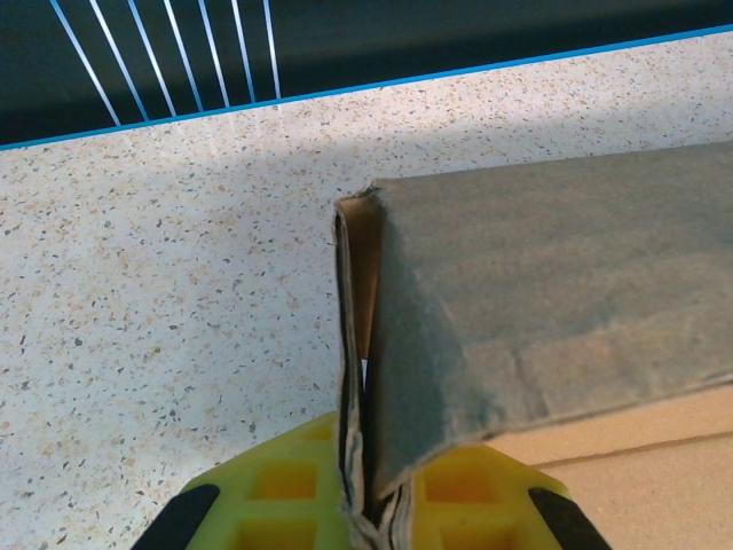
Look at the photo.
Prompt: From where the camera stands, is the spot at (332, 171) or the spot at (507, 256) closer?
Response: The spot at (507, 256)

Prompt: Which one is deeper in the image, the paper box at (550, 298) or the spot at (97, 25)?
Response: The spot at (97, 25)

Prompt: is the camera less than 10cm away from the spot at (110, 477)
Yes or no?
Response: No

Prompt: Using depth, how far is the paper box at (550, 298) from the spot at (97, 25)?
Response: ~29.2cm

Prompt: Of the spot at (125, 408) and the spot at (674, 120), which one is farther from the camera?
Response: The spot at (674, 120)

